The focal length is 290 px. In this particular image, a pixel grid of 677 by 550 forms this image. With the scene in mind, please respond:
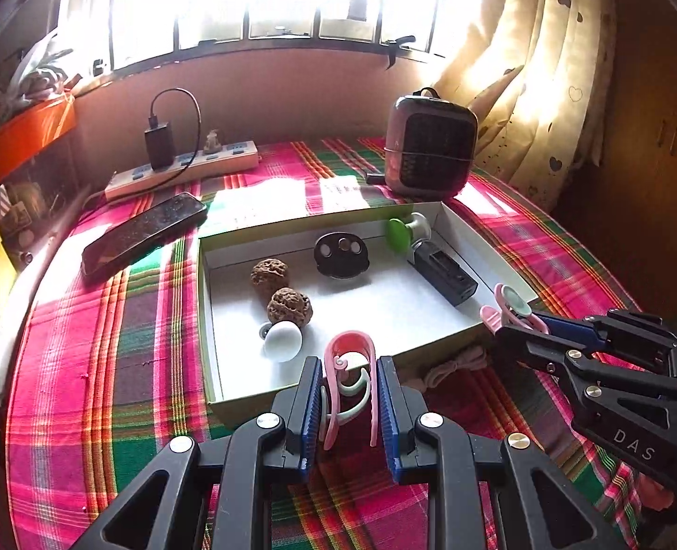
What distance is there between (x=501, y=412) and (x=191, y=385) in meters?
0.208

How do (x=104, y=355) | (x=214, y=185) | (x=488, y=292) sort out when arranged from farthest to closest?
(x=214, y=185) > (x=488, y=292) > (x=104, y=355)

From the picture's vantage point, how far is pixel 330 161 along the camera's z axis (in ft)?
1.450

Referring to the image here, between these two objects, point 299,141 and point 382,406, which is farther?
point 299,141

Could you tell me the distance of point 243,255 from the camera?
0.786ft

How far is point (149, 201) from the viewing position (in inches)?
13.33

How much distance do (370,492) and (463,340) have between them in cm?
11.0

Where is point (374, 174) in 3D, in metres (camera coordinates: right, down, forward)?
(0.050, -0.144, 0.392)

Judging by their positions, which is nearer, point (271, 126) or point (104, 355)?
point (104, 355)

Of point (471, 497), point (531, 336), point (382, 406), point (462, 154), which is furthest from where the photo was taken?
point (462, 154)

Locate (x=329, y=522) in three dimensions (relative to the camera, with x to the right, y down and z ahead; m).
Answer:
(-0.006, 0.127, 0.109)

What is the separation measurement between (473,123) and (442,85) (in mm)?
309

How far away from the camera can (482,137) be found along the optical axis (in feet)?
1.972

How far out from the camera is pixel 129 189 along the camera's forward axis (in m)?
0.337

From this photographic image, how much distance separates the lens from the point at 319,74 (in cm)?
48.0

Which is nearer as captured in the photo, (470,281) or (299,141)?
(470,281)

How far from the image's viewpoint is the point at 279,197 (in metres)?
0.337

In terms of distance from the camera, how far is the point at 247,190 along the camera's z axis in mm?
348

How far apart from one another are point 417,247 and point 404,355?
12.3 centimetres

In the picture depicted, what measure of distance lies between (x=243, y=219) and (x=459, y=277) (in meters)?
0.221

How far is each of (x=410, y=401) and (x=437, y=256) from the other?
0.175m

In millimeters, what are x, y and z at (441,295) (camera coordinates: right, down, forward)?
(86, 16, 232)

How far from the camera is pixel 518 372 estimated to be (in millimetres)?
180
